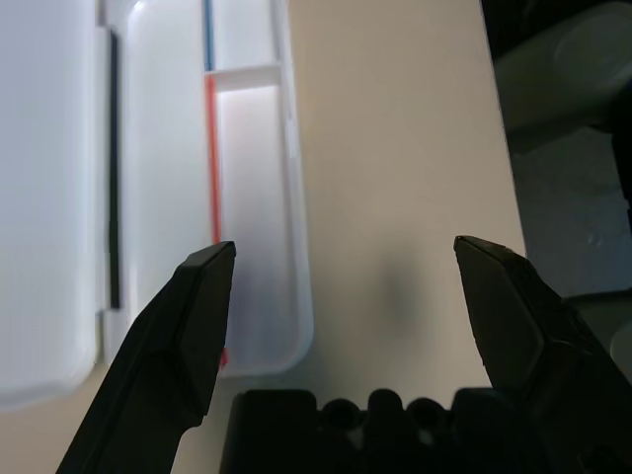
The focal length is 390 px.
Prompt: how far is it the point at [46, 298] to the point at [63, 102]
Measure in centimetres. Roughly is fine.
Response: Roughly 9 centimetres.

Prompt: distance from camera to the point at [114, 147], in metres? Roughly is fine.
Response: 0.18 metres.

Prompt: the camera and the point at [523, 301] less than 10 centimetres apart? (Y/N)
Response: Y

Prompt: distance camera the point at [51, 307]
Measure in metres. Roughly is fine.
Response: I'd estimate 0.15 metres.

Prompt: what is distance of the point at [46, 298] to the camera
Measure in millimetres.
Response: 151 millimetres, roughly.

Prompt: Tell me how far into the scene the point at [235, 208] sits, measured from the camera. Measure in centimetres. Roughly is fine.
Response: Close to 18 centimetres.

